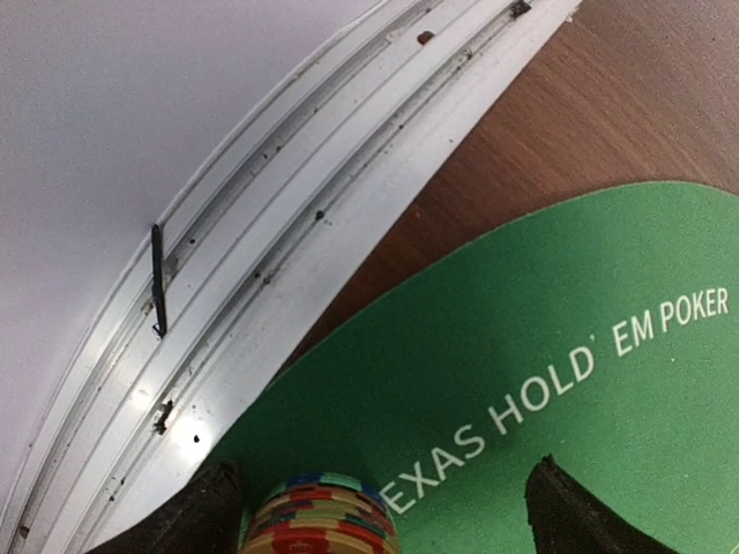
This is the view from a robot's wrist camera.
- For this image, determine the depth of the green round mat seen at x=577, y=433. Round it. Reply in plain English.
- In this image, the depth of the green round mat seen at x=577, y=433 is roughly 11 centimetres.
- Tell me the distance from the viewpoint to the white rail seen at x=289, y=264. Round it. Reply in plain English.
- The distance between the lens and the white rail seen at x=289, y=264 is 11 centimetres.
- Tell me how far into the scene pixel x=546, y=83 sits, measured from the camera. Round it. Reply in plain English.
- Relative to the camera, pixel x=546, y=83 sits at a depth of 11 centimetres.
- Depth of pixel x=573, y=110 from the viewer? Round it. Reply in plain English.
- The z-distance from the camera to pixel x=573, y=110 is 11 centimetres.
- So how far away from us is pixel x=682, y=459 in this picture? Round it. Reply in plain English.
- The camera sees pixel x=682, y=459 at a depth of 11 centimetres.
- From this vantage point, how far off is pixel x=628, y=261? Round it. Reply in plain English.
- The estimated depth of pixel x=628, y=261 from the camera is 11 centimetres.
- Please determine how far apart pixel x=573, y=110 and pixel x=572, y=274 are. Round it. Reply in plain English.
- Straight-line distance, pixel x=573, y=110 to pixel x=572, y=274: 6 centimetres.
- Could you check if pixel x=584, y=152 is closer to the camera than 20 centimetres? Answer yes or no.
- yes
